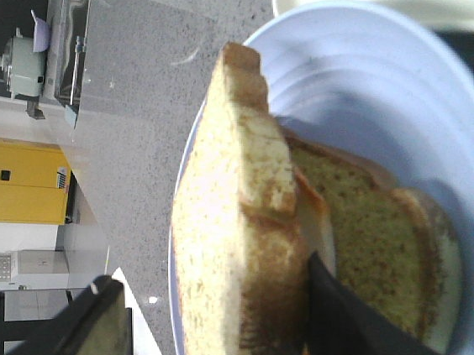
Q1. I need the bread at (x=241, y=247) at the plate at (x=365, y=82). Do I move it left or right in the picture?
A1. right

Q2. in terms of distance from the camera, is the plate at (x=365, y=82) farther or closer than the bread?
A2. farther

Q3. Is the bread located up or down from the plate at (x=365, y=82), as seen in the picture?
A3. down

